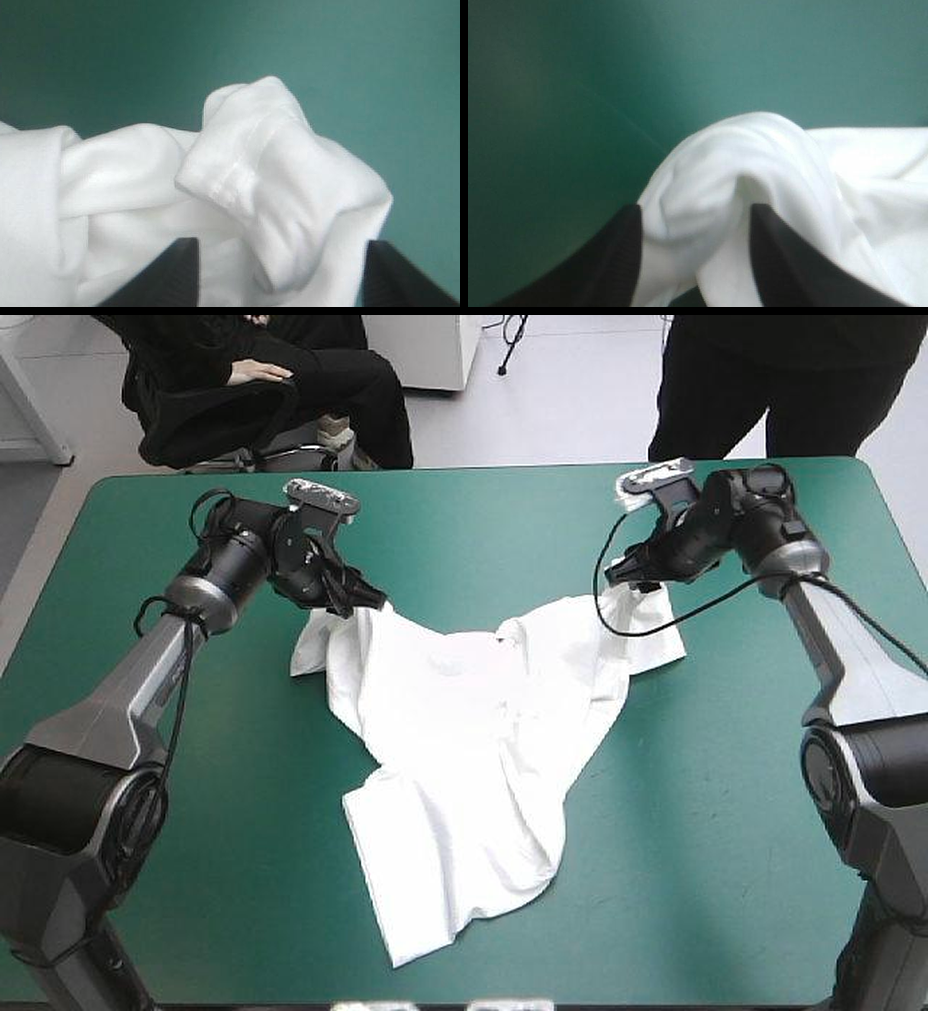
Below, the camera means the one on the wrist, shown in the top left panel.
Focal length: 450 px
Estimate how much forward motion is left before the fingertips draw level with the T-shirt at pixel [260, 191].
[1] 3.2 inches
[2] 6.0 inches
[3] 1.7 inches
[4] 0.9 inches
4
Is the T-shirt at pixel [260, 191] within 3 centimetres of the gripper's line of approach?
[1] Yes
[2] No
1
